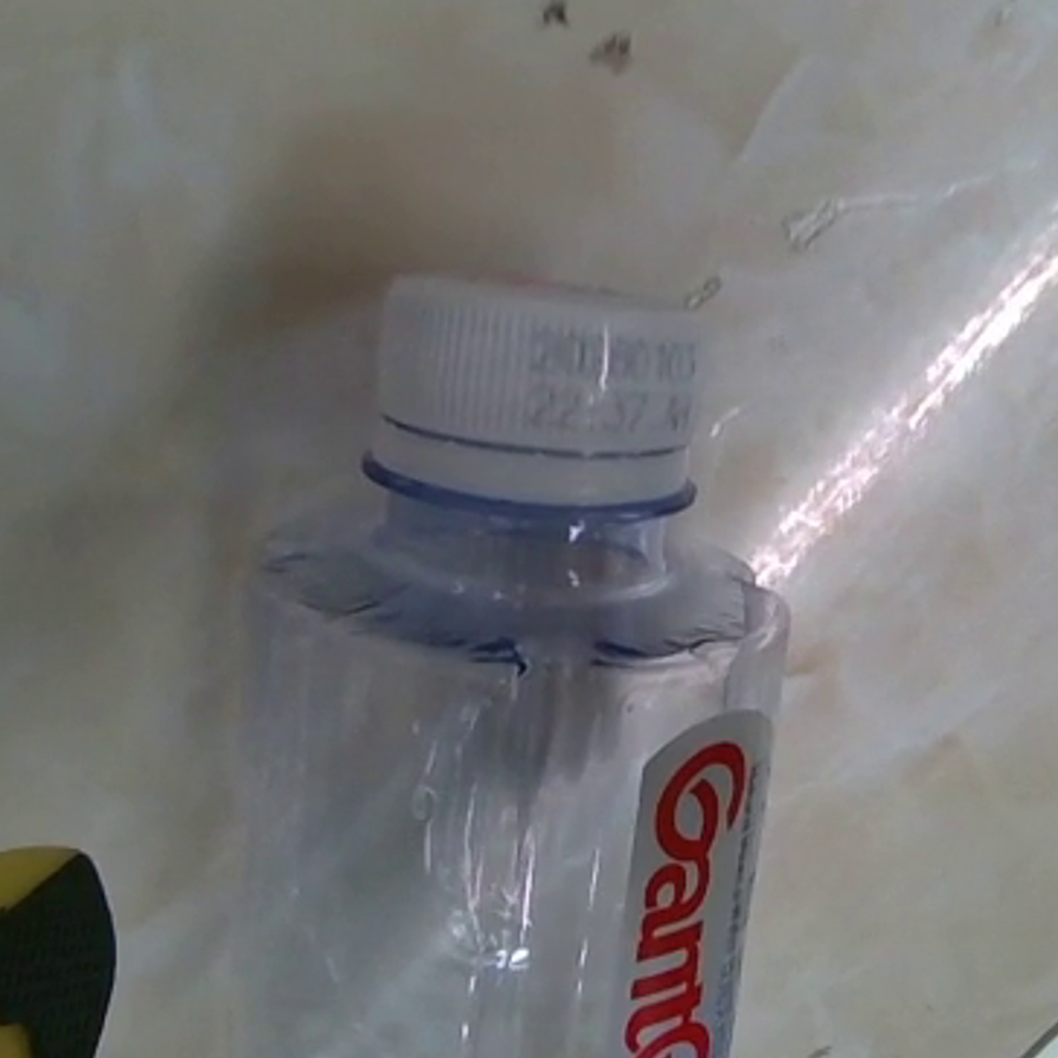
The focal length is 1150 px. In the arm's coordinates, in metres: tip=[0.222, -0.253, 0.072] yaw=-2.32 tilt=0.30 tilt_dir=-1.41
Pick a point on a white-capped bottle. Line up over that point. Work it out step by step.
White-capped bottle: at (510, 719)
Spot straight below the gripper: (576, 859)
Gap right in the image ≈ -0.005 m
Gap up in the image ≈ 0.013 m
Image right, in the arm's axes = (cos(yaw), sin(yaw)) = (cos(-2.32), sin(-2.32)) = (-0.681, -0.732)
Image up, in the arm's axes = (-sin(yaw), cos(yaw)) = (0.732, -0.681)
Move = gap right * image right + gap up * image up = -0.005 * (-0.681, -0.732) + 0.013 * (0.732, -0.681) = (0.013, -0.005) m
Target = tip + move = (0.222, -0.253) + (0.013, -0.005) = (0.235, -0.258) m
Length of the move = sqrt(0.013^2 + (-0.005)^2) = 0.014 m
Lined up before the move (within 0.02 m)? 0.014 < 0.02, so yes
